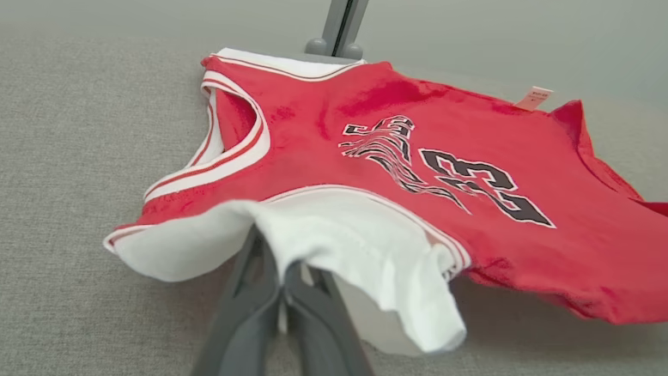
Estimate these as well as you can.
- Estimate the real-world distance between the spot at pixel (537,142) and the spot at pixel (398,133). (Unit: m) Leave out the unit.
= 0.155
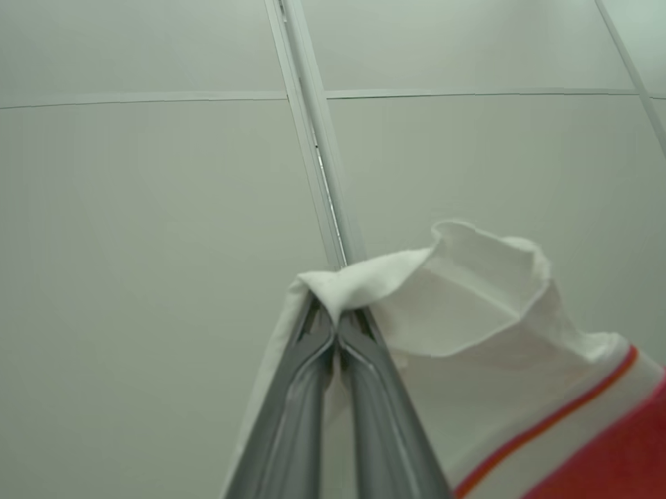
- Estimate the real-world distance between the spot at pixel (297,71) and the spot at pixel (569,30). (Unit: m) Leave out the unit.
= 0.853
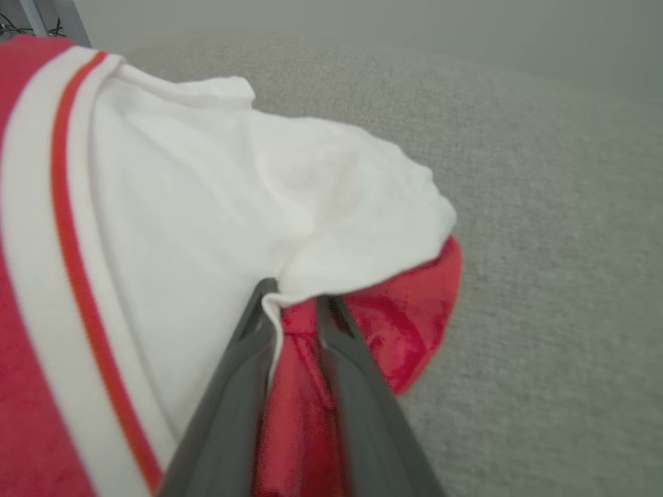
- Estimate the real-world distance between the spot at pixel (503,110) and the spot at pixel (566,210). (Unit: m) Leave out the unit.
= 0.068
